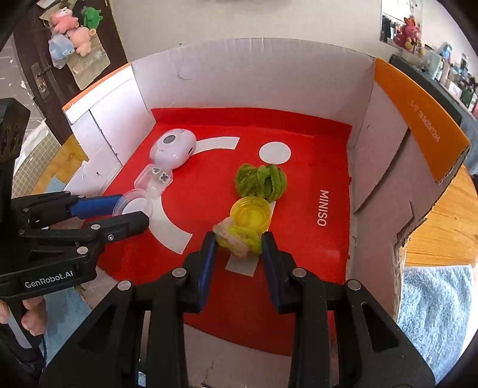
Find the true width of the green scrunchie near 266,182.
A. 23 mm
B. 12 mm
A.
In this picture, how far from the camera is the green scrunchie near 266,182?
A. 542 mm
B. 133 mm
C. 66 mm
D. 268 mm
B.
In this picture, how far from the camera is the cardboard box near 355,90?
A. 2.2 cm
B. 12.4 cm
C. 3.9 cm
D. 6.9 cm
B.
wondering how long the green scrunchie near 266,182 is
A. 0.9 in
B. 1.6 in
B.
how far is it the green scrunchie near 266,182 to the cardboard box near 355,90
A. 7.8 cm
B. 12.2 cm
B.
